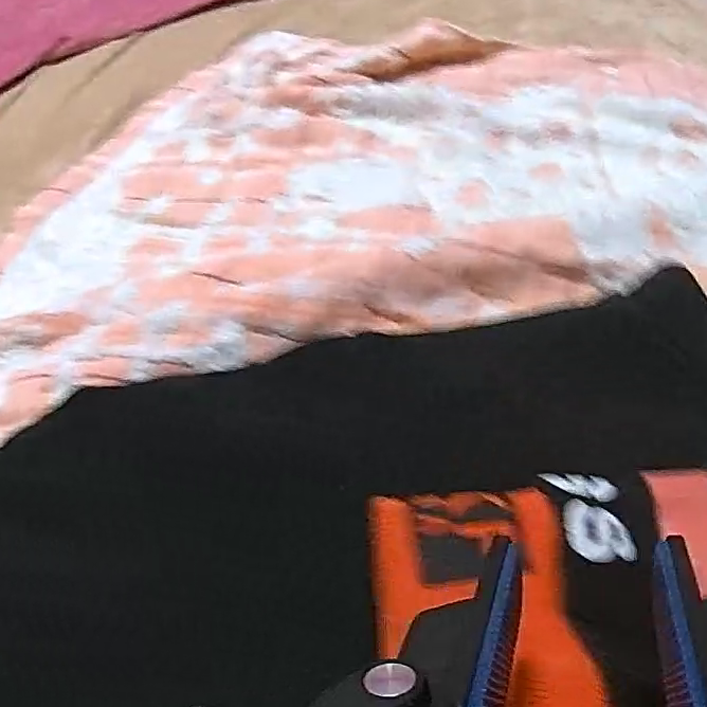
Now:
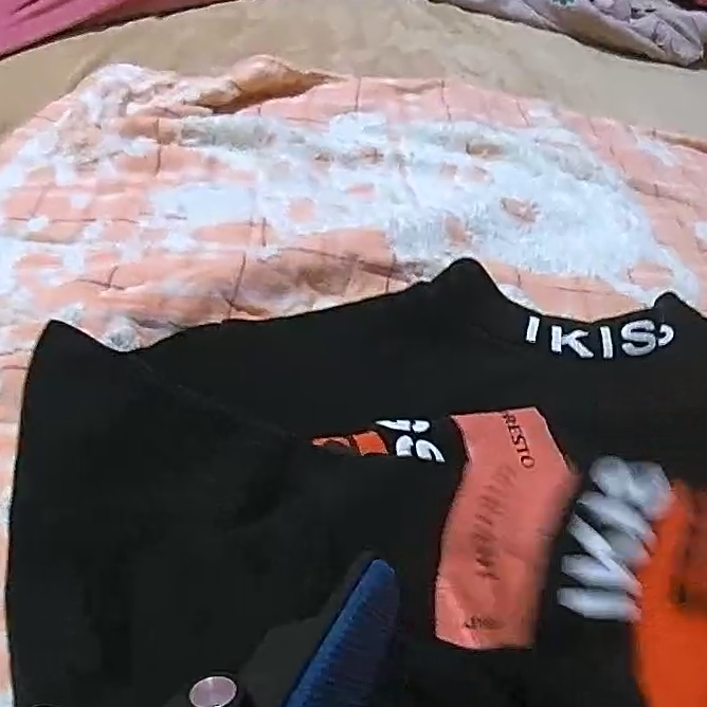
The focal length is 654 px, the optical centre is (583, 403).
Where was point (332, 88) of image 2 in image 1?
[517, 58]
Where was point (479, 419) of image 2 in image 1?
[678, 480]
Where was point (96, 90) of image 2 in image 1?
[245, 59]
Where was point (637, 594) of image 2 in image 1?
out of view
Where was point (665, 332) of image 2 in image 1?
out of view
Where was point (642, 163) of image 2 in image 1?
out of view
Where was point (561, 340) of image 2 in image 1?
out of view
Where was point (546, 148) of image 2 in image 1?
out of view
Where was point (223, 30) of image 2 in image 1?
out of view
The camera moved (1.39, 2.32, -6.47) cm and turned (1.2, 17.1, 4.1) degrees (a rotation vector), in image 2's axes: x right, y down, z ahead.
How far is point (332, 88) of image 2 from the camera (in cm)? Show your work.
In image 1: (517, 58)
Lens distortion: too large to triangulate
Depth ≈ 47.6 cm
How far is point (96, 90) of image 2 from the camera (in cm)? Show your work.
In image 1: (245, 59)
Lens distortion: too large to triangulate
Depth ≈ 35.7 cm
